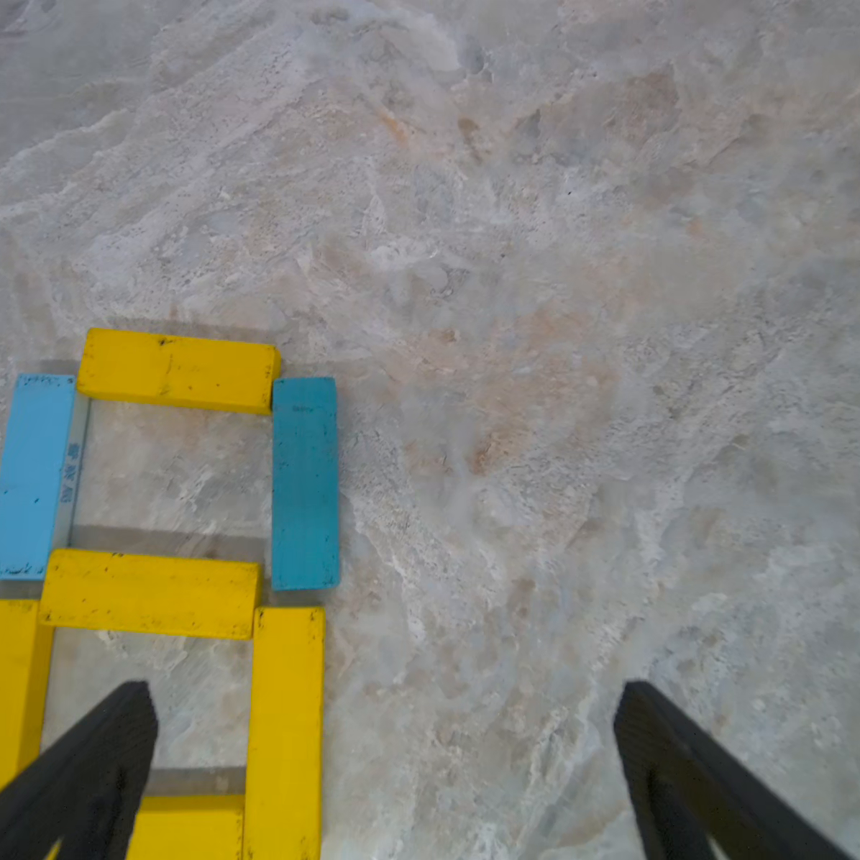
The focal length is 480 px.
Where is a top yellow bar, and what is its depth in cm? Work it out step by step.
Pixel: (177, 372)
Edge pixels: (81, 362), (273, 381)
Apparent span = √((273 − 81)² + (381 − 362)²) = 193 px
Actual span ≈ 9.1 cm
Distance from the camera = focal length × actual span / apparent span = 480 × 9.1 / 193 = 22.6 cm
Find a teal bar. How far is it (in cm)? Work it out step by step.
Pixel: (303, 483)
Edge pixels: (273, 484), (339, 484)
Apparent span = 339 − 273 = 66 px
Actual span ≈ 3.0 cm
Distance from the camera = focal length × actual span / apparent span = 480 × 3.0 / 66 = 21.8 cm
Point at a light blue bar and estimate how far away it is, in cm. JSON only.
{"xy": [30, 479], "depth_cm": 21.8}
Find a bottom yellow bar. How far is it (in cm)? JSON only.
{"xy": [185, 828], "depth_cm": 19.2}
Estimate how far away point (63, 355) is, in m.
0.24
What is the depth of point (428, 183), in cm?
27.3
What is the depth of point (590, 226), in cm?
27.1
